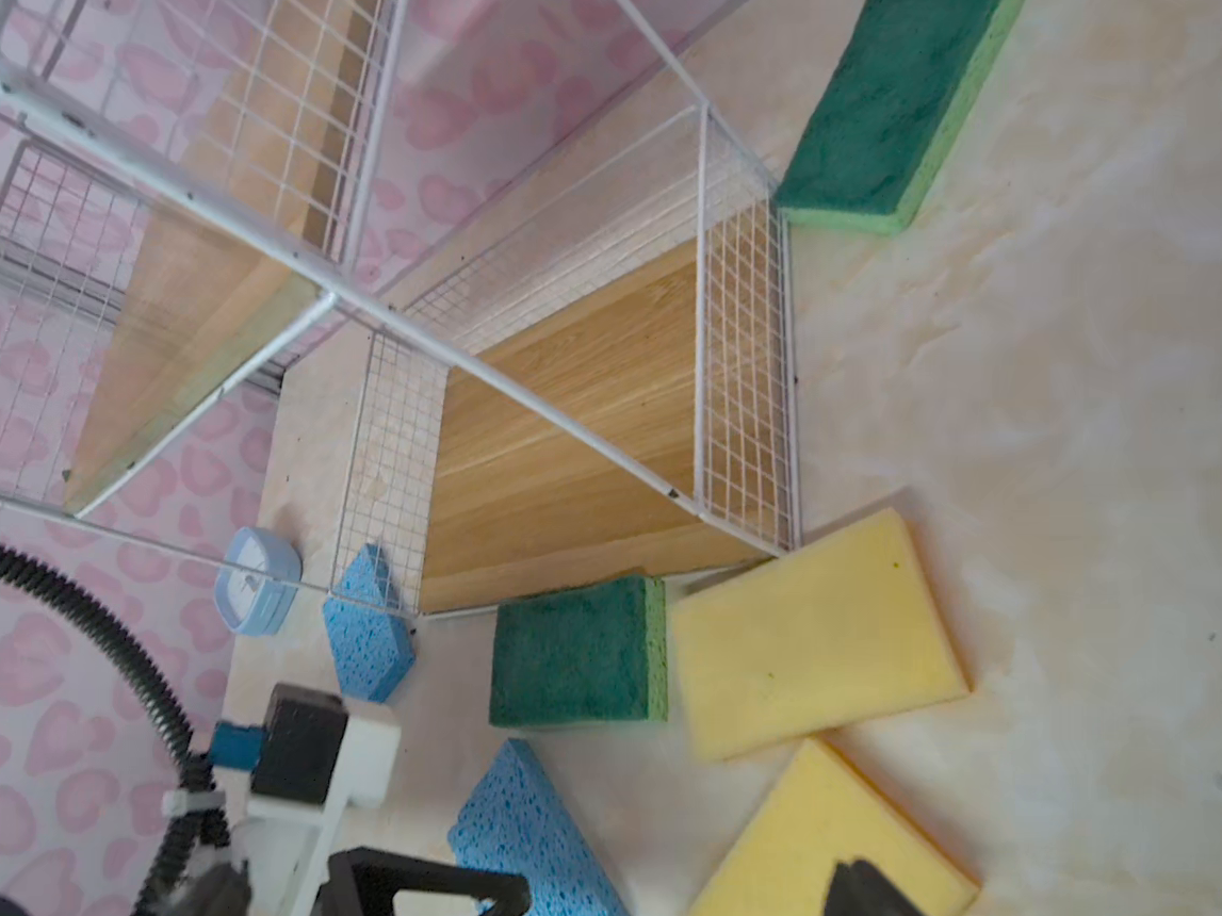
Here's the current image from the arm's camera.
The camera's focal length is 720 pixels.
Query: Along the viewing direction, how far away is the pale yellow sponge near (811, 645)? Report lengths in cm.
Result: 30.1 centimeters.
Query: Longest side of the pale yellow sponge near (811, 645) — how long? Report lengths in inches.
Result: 4.6 inches.
